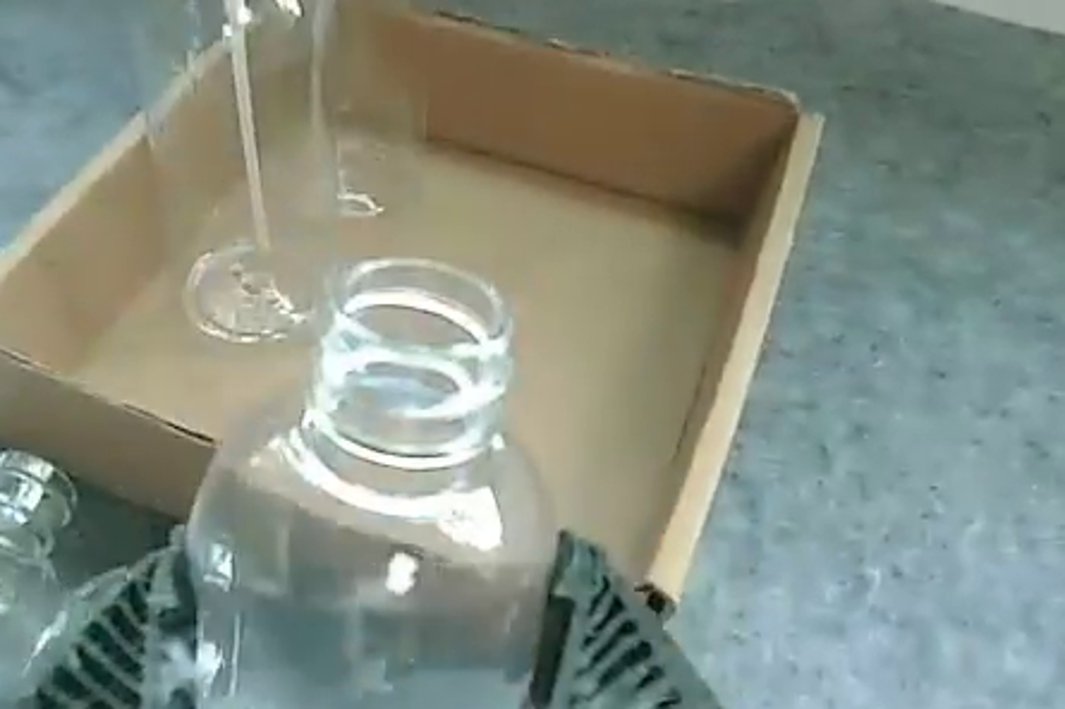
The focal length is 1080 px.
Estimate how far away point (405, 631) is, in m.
0.116
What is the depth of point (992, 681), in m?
0.218
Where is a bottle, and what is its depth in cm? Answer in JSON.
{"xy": [372, 532], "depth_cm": 11.2}
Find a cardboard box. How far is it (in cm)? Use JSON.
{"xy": [623, 192], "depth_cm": 31.1}
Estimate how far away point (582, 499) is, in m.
0.243
